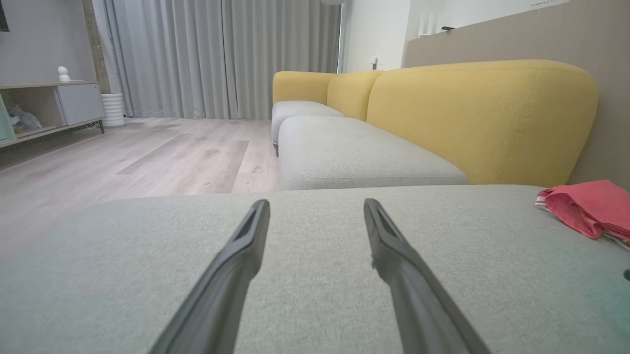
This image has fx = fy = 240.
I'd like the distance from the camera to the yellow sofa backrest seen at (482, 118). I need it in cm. 73.0 centimeters.
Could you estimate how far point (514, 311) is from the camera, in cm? 21.6 centimeters.
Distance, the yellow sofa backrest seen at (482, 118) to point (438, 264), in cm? 67.1 centimeters.
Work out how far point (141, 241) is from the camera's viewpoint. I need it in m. 0.292 meters.
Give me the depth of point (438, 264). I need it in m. 0.267 meters.
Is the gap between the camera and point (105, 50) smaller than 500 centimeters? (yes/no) Yes.
